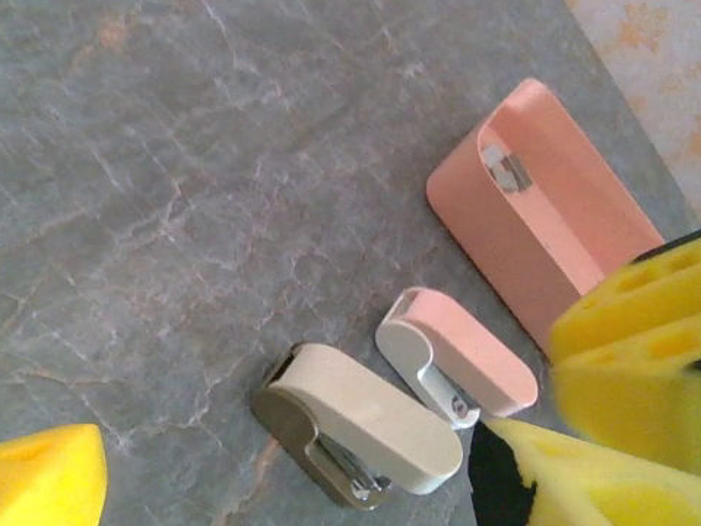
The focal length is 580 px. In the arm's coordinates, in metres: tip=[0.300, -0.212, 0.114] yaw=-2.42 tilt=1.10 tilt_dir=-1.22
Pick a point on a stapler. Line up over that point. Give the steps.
Stapler: pixel (361, 422)
Going straight down, the gripper lands at: (88, 504)
Gap right in the image ≈ 0.072 m
Gap up in the image ≈ 0.024 m
Image right, in the arm's axes = (cos(yaw), sin(yaw)) = (cos(-2.42), sin(-2.42)) = (-0.751, -0.661)
Image up, in the arm's axes = (-sin(yaw), cos(yaw)) = (0.661, -0.751)
Move = gap right × image right + gap up × image up = 0.072 × (-0.751, -0.661) + 0.024 × (0.661, -0.751) = (-0.038, -0.066) m
Goal = tip + move = (0.300, -0.212) + (-0.038, -0.066) = (0.262, -0.278) m
Distance to move = √((-0.038)² + (-0.066)²) = 0.076 m
Already lined up (within 0.02 m)? 0.076 ≥ 0.02, so no
